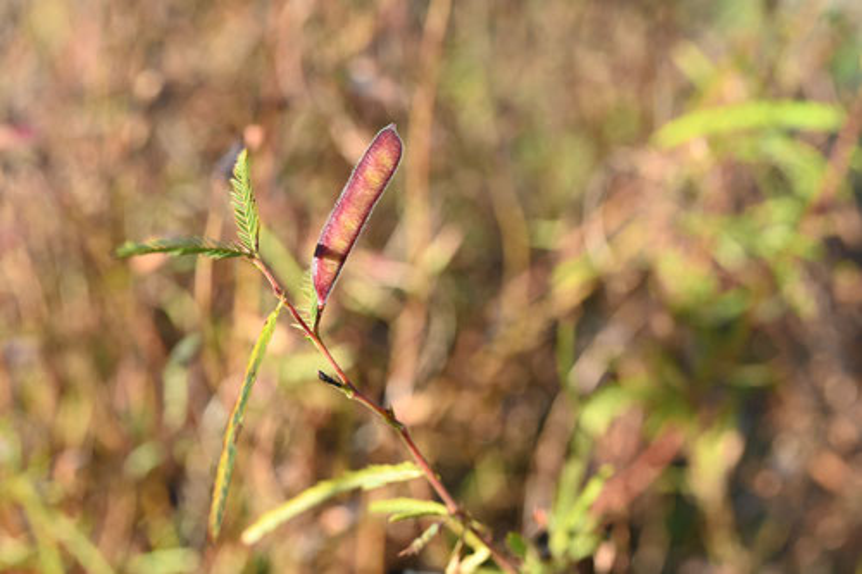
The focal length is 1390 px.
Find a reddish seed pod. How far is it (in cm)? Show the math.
Location: (354, 209)
Edge pixels: (318, 311), (393, 124)
Size in the image = √((393 − 318)² + (311 − 124)²) = 201 px
Actual size ≈ 3.9 cm
Depth = focal length × actual size ÷ size in the image = 1390 × 3.9 ÷ 201 = 27.0 cm
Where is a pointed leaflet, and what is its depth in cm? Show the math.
Location: (237, 426)
Edge pixels: (211, 536), (280, 302)
Size in the image = √((280 − 211)² + (536 − 302)²) = 244 px
Actual size ≈ 4.8 cm
Depth = focal length × actual size ÷ size in the image = 1390 × 4.8 ÷ 244 = 27.3 cm
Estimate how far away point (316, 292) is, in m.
0.273
